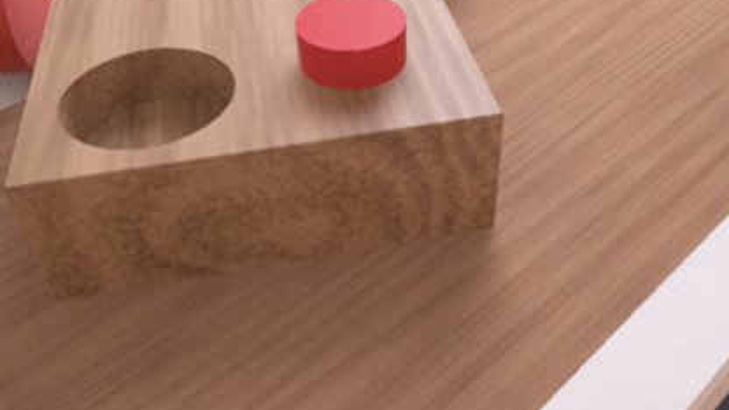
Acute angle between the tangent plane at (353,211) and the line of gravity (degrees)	0
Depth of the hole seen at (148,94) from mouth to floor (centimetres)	2.1
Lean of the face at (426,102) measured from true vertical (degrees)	90
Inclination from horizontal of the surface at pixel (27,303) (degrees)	0
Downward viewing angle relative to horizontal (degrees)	44
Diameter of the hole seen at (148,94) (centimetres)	5.4
